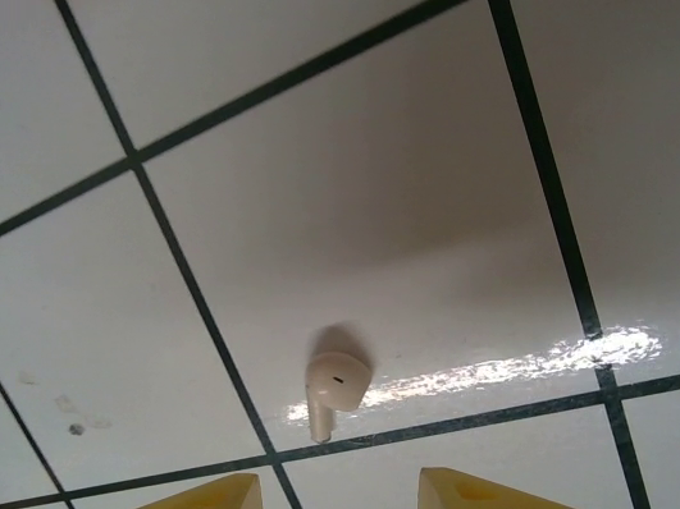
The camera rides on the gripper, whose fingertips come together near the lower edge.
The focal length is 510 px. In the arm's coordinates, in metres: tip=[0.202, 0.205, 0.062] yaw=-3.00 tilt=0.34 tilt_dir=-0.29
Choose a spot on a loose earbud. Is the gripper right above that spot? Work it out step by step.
Loose earbud: at (333, 380)
Where the gripper would land: (396, 376)
Gap right in the image ~ -0.015 m
Gap up in the image ~ 0.001 m
Image right, in the arm's axes = (cos(yaw), sin(yaw)) = (cos(-3.00), sin(-3.00)) = (-0.990, -0.141)
Image up, in the arm's axes = (-sin(yaw), cos(yaw)) = (0.141, -0.990)
Move = gap right * image right + gap up * image up = -0.015 * (-0.990, -0.141) + 0.001 * (0.141, -0.990) = (0.015, 0.001) m
Goal = tip + move = (0.202, 0.205) + (0.015, 0.001) = (0.217, 0.206) m
Length of the move = sqrt(0.015**2 + 0.001**2) = 0.015 m
Lined up (within 0.02 m)? 0.015 < 0.02, so yes
